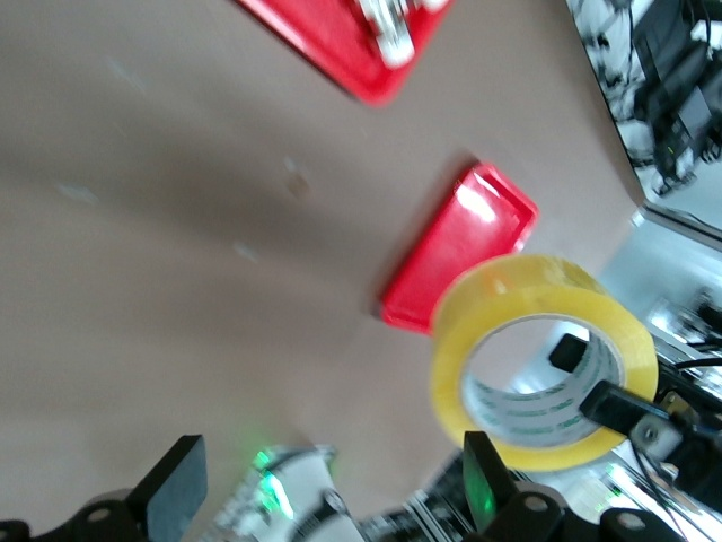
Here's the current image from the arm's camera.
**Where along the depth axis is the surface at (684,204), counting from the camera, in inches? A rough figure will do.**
48 in

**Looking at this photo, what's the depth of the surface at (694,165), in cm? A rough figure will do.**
114 cm

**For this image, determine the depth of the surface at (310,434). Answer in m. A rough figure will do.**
0.91 m

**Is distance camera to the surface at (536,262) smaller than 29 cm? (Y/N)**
N

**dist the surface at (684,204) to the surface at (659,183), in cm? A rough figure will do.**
13 cm

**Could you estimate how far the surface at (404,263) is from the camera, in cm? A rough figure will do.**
79 cm

